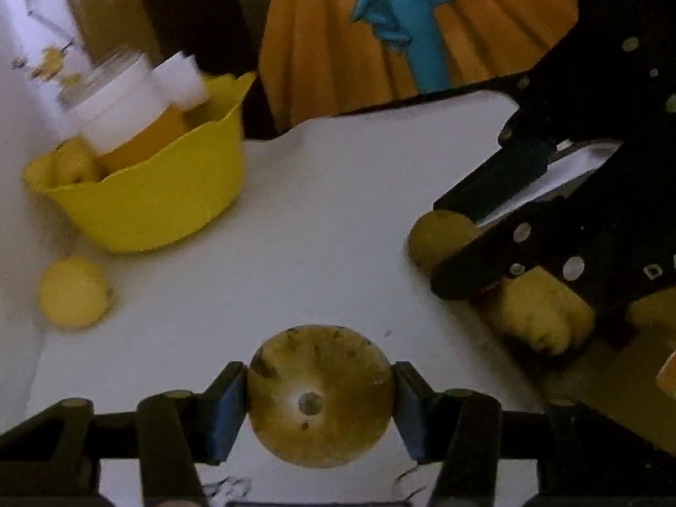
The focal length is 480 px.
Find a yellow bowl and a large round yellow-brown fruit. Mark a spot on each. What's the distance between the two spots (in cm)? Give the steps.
Yellow bowl: at (154, 202), depth ≈ 34.6 cm
Large round yellow-brown fruit: at (319, 385), depth ≈ 13.6 cm
Difference in the image plane ≈ 14.7 cm
Depth difference = 34.6 − 13.6 = 21.0 cm
Distance = √(difference in the image plane² + depth difference²) = √(14.7² + 21.0²) = 25.6 cm
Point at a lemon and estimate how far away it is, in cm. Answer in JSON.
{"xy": [76, 295], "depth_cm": 32.1}
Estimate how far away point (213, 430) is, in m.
0.108
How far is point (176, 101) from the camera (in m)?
0.407
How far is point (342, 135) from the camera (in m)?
0.492
